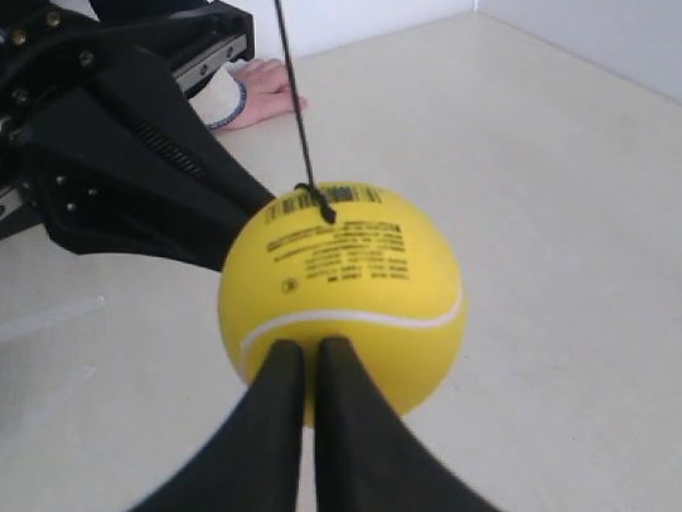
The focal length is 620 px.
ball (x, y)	column 342, row 281
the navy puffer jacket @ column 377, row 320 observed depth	No navy puffer jacket visible.
